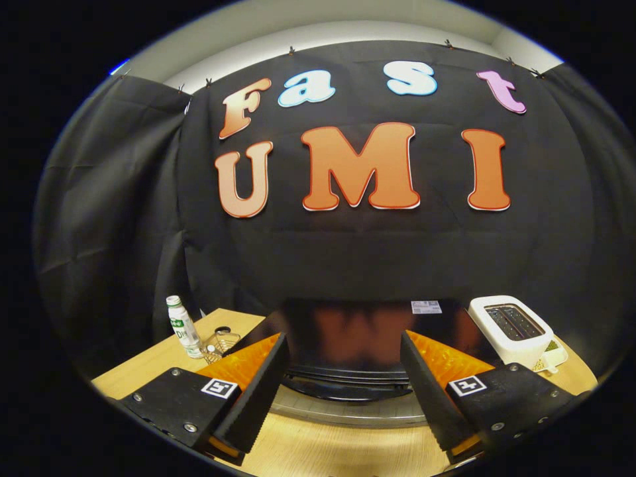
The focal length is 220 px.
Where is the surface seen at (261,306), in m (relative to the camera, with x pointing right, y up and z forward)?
(-0.211, -0.278, 0.736)

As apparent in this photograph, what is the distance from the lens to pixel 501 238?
1.469ft

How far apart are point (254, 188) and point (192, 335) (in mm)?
537

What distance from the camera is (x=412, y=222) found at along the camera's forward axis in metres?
0.53

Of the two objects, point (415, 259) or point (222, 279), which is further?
point (222, 279)

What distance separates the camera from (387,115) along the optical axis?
1.715 ft

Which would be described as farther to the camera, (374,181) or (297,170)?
(297,170)

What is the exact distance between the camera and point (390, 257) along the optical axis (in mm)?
561

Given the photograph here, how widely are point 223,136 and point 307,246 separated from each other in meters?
0.63

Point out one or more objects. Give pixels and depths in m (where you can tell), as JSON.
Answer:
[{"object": "green label", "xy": [179, 323], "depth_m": 0.349}, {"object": "wooden table", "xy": [323, 454]}, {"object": "white pop-up toaster", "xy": [512, 328], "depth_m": 0.195}, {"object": "black toaster oven", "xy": [363, 332]}]

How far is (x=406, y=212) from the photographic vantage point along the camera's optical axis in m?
0.54

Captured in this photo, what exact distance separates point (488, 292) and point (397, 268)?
0.980 ft

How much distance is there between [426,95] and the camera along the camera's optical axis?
472 mm

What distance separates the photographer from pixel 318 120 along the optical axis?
0.59 m

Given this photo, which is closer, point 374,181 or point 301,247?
point 374,181

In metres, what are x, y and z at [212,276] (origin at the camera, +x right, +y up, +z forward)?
(-0.438, -0.172, 0.807)

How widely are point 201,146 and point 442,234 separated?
0.98m

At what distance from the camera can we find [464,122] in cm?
44.7
